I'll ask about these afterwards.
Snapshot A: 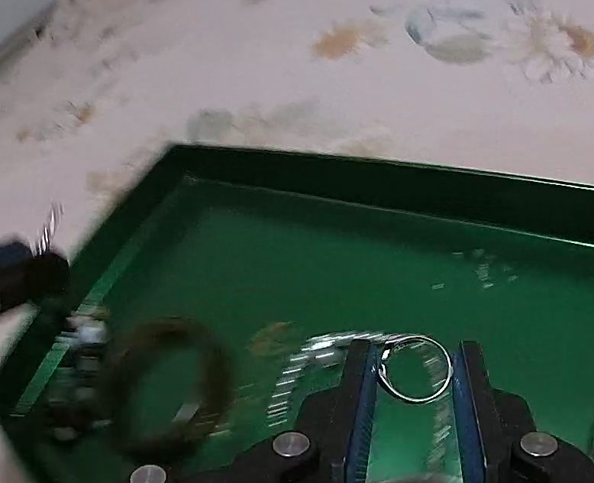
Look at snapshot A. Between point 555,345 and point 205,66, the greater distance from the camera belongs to point 205,66.
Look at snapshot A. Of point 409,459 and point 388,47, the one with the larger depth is point 388,47.
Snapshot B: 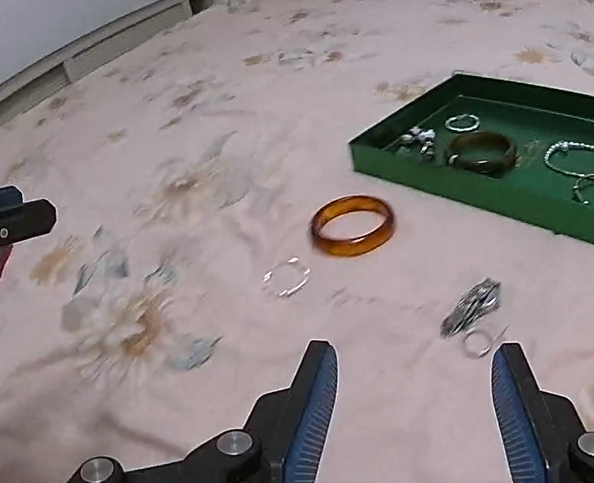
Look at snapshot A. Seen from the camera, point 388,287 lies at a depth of 20.9 cm.
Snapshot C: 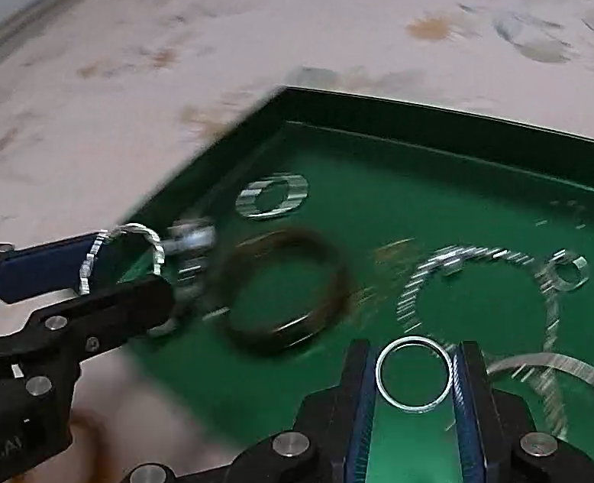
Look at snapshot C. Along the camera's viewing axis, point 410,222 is 25.5 cm out.
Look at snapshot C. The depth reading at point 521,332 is 18.5 cm.
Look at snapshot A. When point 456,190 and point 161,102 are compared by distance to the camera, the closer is point 456,190.
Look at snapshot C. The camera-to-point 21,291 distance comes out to 16.0 cm.
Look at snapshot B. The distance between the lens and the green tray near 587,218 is 31.0 cm.
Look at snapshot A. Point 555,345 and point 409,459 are 7.0 cm apart.
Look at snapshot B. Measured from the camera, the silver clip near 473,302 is 31.2 cm away.
